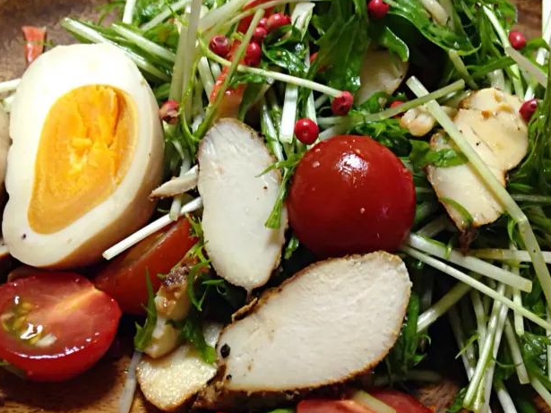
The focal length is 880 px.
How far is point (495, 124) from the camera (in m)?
0.205
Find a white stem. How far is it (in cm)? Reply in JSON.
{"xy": [505, 202], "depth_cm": 19.3}
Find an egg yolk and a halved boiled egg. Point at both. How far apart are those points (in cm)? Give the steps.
Egg yolk: pixel (81, 155), depth ≈ 20.1 cm
Halved boiled egg: pixel (80, 157), depth ≈ 20.1 cm
Offset across the image ≈ 0.0 cm
Depth offset = 20.1 - 20.1 = 0.0 cm
Total distance = sqrt(offset across the image^2 + depth offset^2) = sqrt(0.0^2 + 0.0^2) = 0.0 cm
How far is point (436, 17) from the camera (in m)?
0.216
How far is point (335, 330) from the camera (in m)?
0.183
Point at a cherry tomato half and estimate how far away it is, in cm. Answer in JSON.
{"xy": [50, 324], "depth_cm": 18.5}
